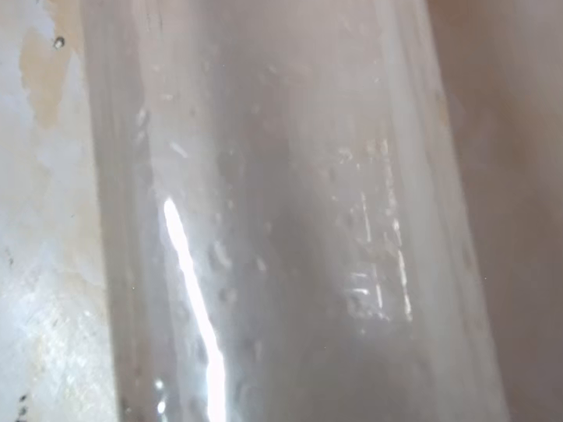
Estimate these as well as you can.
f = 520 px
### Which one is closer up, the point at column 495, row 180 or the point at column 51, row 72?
the point at column 495, row 180

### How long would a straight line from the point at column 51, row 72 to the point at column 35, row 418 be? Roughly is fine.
9 centimetres

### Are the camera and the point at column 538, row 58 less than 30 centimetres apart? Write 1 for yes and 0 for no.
1

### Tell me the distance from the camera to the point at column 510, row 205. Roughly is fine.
13 centimetres

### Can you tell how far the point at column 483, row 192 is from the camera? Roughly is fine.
13 centimetres

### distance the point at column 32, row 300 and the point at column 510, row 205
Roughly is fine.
13 centimetres

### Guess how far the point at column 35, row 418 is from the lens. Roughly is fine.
14 centimetres

